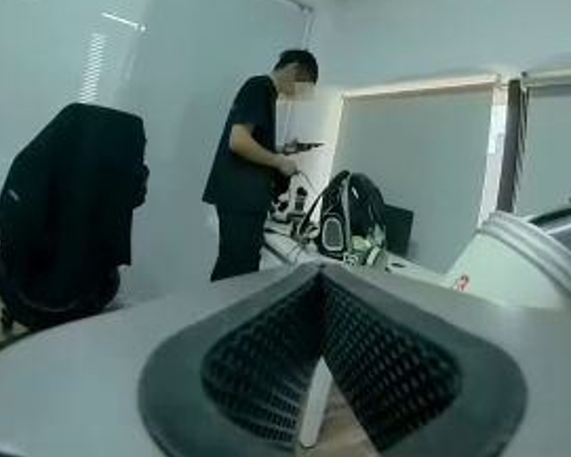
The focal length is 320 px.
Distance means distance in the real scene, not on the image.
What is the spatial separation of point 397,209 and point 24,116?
207.5cm

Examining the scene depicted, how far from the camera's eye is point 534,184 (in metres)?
1.21

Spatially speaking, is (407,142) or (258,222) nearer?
(258,222)

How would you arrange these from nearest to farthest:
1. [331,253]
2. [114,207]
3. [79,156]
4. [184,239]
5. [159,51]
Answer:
[79,156] < [114,207] < [331,253] < [159,51] < [184,239]

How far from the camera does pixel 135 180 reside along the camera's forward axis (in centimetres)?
115.4

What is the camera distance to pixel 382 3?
1.73m

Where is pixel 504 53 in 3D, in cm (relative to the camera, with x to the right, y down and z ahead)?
(101.0, -73.0, 109.3)

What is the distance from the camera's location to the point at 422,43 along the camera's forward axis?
4.864 ft

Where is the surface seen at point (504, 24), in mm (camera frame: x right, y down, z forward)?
(1038, -883, 1061)

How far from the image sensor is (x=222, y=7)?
171.1cm

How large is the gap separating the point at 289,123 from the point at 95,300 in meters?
1.62

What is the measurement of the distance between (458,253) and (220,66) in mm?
1791

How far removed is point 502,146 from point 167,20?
203.7 cm

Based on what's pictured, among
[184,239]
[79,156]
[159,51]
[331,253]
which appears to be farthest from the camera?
[184,239]

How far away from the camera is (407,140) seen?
1776 mm

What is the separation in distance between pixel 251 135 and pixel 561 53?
1407 mm

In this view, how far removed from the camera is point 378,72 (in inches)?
70.49

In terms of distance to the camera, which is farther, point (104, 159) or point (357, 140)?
point (357, 140)

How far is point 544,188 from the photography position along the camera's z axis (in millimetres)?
1168

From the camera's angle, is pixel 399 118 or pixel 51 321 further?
pixel 399 118

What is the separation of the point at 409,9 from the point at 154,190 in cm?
197.0

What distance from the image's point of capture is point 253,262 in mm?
1550

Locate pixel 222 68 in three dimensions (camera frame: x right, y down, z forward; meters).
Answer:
(-0.434, -1.008, 1.865)
